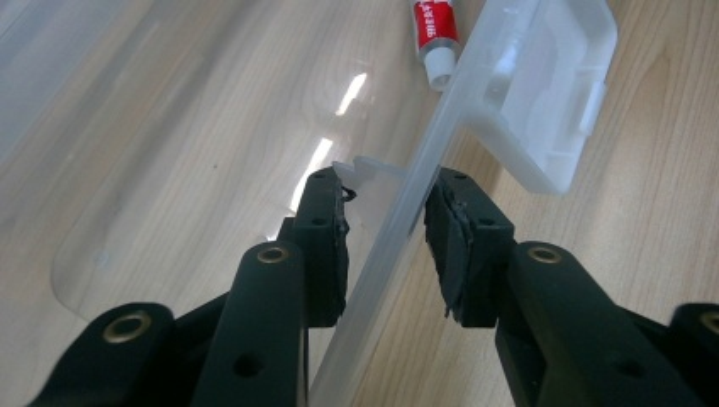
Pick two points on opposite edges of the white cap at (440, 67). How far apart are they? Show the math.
Physical size ≈ 2.0 cm
Edge pixels: (440, 48), (440, 90)
Apparent size = 90 − 48 = 42 px
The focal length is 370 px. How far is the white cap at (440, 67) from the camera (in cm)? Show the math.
Distance = focal length × physical size ÷ apparent size = 370 × 2.0 ÷ 42 = 17.6 cm
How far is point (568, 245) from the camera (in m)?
0.158
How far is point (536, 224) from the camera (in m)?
0.163
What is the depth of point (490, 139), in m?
0.098
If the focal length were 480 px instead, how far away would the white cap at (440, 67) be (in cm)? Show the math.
Distance = focal length × physical size ÷ apparent size = 480 × 2.0 ÷ 42 = 22.9 cm
